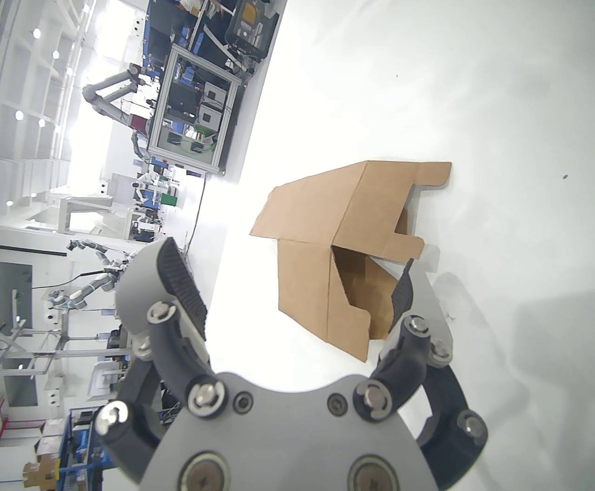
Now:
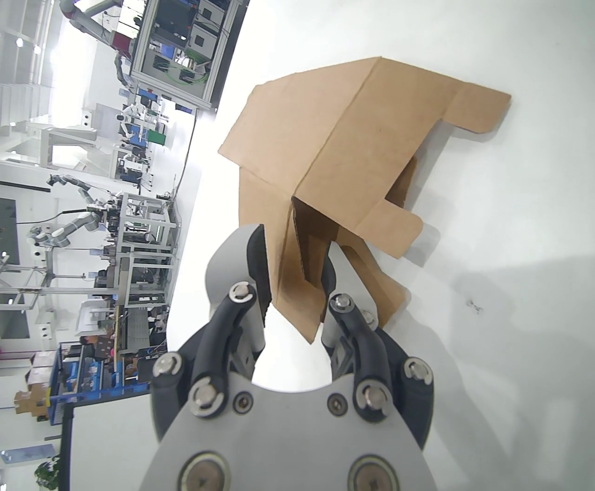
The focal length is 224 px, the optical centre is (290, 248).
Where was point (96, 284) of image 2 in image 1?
[109, 345]
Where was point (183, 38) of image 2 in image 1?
[192, 115]
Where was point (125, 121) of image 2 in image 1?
[140, 187]
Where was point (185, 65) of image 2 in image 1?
[194, 137]
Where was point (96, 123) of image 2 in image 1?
[112, 191]
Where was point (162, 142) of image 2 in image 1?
[174, 203]
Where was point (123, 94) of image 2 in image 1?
[137, 163]
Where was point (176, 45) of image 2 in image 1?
[185, 122]
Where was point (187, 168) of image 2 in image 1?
[198, 225]
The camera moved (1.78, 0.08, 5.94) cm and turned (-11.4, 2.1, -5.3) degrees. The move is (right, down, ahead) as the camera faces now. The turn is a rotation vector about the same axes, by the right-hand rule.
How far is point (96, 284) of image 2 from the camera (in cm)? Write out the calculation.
In image 1: (109, 345)
Lens distortion: too large to triangulate
Depth by eye ~ 369.5 cm
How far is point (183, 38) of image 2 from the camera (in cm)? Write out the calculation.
In image 1: (192, 115)
Lens distortion: too large to triangulate
Depth by eye ~ 251.9 cm
